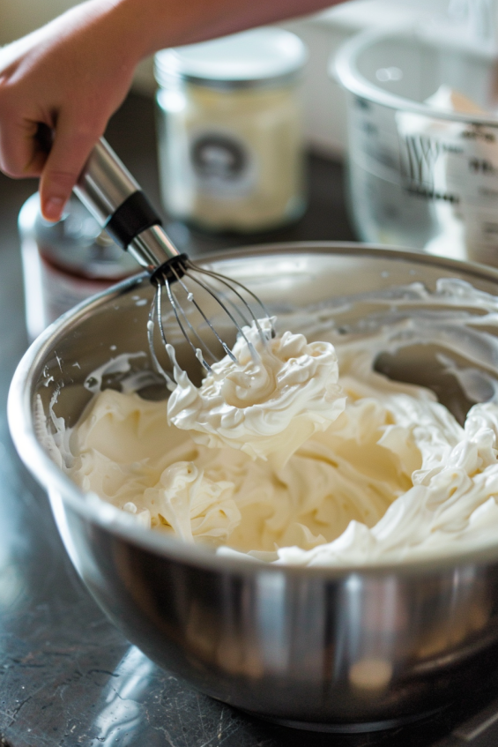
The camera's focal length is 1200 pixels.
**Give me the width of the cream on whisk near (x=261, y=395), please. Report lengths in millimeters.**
81 millimeters

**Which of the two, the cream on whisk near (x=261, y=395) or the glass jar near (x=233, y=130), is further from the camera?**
the glass jar

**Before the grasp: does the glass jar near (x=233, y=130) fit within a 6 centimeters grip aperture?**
no

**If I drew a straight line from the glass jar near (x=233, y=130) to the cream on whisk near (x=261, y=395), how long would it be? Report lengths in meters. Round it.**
0.31 meters

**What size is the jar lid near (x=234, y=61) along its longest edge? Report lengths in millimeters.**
106 millimeters

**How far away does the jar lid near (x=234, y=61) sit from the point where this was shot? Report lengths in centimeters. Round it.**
85 centimeters

